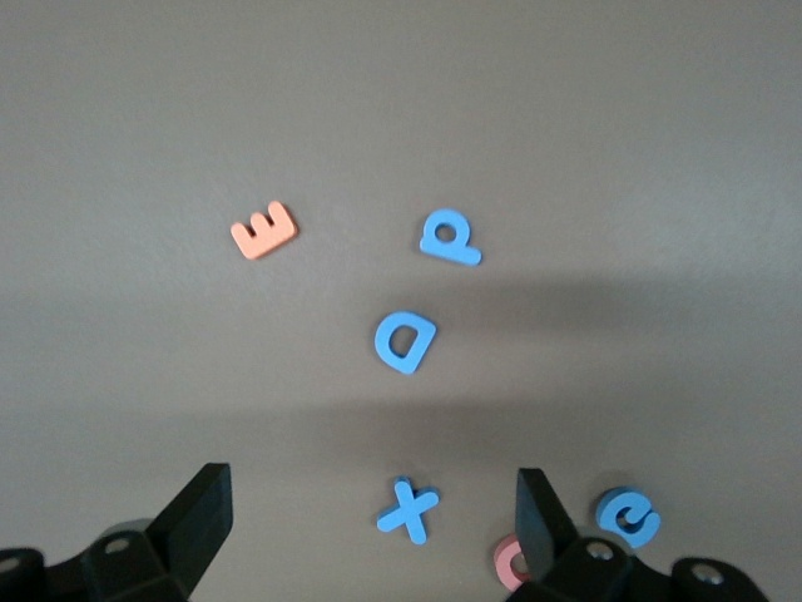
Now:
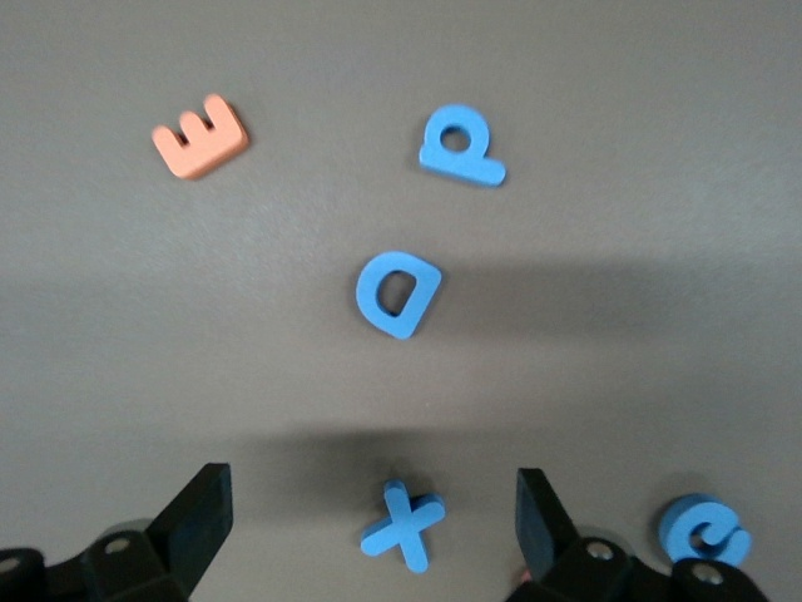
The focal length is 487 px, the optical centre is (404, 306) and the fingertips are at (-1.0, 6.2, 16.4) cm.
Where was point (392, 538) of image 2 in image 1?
[399, 519]
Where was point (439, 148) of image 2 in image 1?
[434, 239]
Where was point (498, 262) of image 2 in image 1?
[476, 319]
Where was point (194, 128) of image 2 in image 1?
[260, 224]
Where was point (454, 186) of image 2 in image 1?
[444, 265]
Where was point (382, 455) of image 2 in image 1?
[392, 457]
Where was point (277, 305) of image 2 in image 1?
[315, 348]
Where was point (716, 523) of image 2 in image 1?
[635, 507]
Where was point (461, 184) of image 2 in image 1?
[450, 264]
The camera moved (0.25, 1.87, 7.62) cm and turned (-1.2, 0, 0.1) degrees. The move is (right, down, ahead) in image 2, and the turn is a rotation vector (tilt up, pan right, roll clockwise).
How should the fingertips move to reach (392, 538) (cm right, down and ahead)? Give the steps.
Same point in image 1: (399, 519)
Lens distortion: small
Corrected for the turn = (399, 519) rotated by (1.2, 0, -0.1) degrees = (399, 507)
Disparity in y = 507 - 538 = -31 px
Pixels from centre = 507 - 306 = 201 px
Depth = (focal length * move down - pixels from centre * move ahead) / disparity = (487 * 1.87 - 201 * 7.62) / (-31) = (910.69 - 1531.62) / (-31) = -620.93 / (-31) = 20.0 cm
Right of the camera = (x - centre x) * depth / focal length = (392 - 404) * 20.0 / 487 = -0.5 cm
Down from the camera = (y - centre y) * depth / focal length = (538 - 306) * 20.0 / 487 = 9.5 cm
From the fingertips = (right, down, depth) - fingertips = (-0.5, 9.5, 20.0) - (-1.0, 6.2, 16.4) = (0.5, 3.3, 3.6) cm
Between the fingers? no
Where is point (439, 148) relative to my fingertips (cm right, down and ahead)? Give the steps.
Same point in image 1: (434, 239)
Lens distortion: small
Corrected for the turn = (434, 239) rotated by (1.2, 0, -0.1) degrees = (434, 229)
Disparity in y = 229 - 148 = 81 px
Pixels from centre = 229 - 306 = -77 px
Depth = (focal length * move down - pixels from centre * move ahead) / disparity = (487 * 1.87 - (-77) * 7.62) / 81 = (910.69 - (-586.74)) / 81 = 1497.43 / 81 = 18.5 cm
Right of the camera = (x - centre x) * depth / focal length = (439 - 404) * 18.5 / 487 = 1.3 cm
Down from the camera = (y - centre y) * depth / focal length = (148 - 306) * 18.5 / 487 = -6.0 cm
From the fingertips = (right, down, depth) - fingertips = (1.3, -6.0, 18.5) - (-1.0, 6.2, 16.4) = (2.3, -12.2, 2.1) cm
Between the fingers? no
